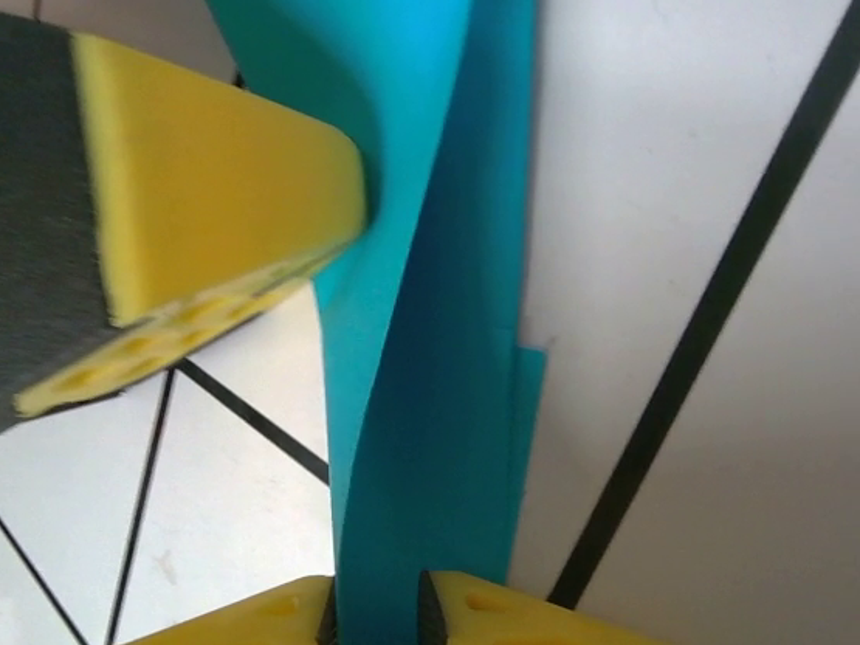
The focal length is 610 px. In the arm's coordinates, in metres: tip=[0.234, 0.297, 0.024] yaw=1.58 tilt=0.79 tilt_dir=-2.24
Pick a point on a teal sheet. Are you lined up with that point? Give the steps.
Teal sheet: pixel (433, 383)
Spot straight below the gripper: (381, 604)
Offset right in the image ~ 0.007 m
Offset up in the image ~ 0.034 m
Image right, in the arm's axes = (cos(yaw), sin(yaw)) = (cos(1.58), sin(1.58)) = (-0.009, 1.000)
Image up, in the arm's axes = (-sin(yaw), cos(yaw)) = (-1.000, -0.009)
Move = offset right * image right + offset up * image up = 0.007 * (-0.009, 1.000) + 0.034 * (-1.000, -0.009) = (-0.034, 0.007) m
Goal = tip + move = (0.234, 0.297) + (-0.034, 0.007) = (0.200, 0.304) m
Length of the move = sqrt((-0.034)**2 + 0.007**2) = 0.035 m
Lined up (within 0.02 m)? 0.035 >= 0.02, so no
